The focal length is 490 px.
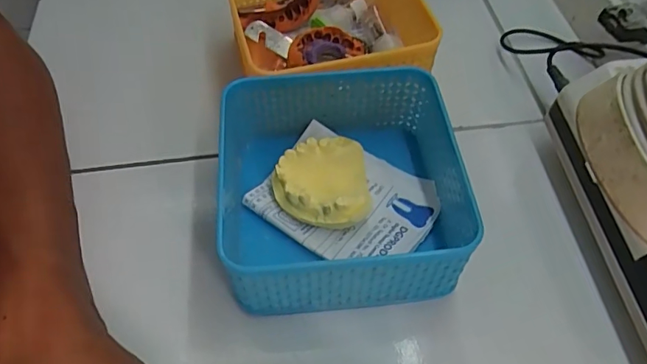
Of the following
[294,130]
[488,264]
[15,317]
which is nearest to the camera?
[15,317]

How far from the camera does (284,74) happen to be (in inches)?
12.18

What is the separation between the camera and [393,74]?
0.32m

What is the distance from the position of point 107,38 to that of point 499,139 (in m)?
0.65

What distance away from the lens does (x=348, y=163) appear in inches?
12.89

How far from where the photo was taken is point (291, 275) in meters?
0.24

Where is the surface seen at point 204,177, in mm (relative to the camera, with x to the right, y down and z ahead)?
(-83, -3, 344)

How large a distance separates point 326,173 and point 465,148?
0.12 metres

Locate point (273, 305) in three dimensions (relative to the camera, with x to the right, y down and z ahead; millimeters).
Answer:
(-27, 68, 272)

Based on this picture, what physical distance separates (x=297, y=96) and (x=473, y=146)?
143mm

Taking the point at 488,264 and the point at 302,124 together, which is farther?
the point at 488,264

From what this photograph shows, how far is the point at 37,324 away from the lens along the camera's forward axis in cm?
20.9

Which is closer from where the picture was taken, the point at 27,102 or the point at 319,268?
the point at 319,268

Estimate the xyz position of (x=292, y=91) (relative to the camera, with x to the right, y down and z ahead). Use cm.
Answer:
(-2.0, -5.8, 31.7)

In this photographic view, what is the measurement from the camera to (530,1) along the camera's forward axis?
580 millimetres

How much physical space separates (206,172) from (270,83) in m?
0.08

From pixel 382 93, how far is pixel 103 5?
1.863 feet

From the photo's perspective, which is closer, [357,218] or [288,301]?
[288,301]

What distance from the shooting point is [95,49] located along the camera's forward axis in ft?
2.66

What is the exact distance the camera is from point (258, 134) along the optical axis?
0.34m

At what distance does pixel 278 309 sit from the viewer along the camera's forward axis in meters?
0.28

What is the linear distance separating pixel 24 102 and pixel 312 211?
0.598 feet

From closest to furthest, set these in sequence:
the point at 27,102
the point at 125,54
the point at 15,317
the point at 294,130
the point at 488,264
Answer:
the point at 15,317
the point at 27,102
the point at 294,130
the point at 488,264
the point at 125,54
